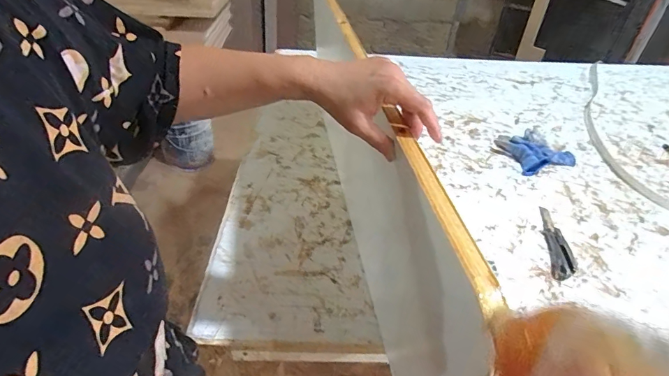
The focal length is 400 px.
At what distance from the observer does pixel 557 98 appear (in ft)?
3.991

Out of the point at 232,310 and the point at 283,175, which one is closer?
the point at 232,310

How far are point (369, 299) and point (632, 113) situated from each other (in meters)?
1.019

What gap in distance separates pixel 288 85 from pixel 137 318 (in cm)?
24.2

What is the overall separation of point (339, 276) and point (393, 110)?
33.9cm

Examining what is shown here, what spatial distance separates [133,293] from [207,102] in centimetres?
21.6

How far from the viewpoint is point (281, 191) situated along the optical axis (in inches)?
32.92

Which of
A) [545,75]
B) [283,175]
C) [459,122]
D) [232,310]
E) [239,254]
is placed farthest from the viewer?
[545,75]

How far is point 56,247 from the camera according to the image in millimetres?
232

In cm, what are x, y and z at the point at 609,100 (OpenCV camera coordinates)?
(83.8, -26.4, 122.4)

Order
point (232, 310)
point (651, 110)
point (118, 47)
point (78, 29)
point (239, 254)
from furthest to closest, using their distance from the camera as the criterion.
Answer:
point (651, 110) > point (239, 254) > point (232, 310) > point (118, 47) > point (78, 29)

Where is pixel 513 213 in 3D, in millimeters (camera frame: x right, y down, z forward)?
(357, 51, 801)

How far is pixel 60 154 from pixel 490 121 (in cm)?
104.3

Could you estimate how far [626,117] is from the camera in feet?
3.707

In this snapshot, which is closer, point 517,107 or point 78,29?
point 78,29

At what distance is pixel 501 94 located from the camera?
1.236 meters

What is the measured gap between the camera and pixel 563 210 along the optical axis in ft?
2.672

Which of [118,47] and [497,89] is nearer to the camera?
[118,47]

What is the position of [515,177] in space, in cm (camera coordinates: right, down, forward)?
(40.2, -2.3, 89.5)

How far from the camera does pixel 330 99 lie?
390 mm

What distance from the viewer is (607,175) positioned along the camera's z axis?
90.8 centimetres

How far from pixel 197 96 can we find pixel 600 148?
0.989 m

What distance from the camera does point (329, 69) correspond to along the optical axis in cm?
39.0
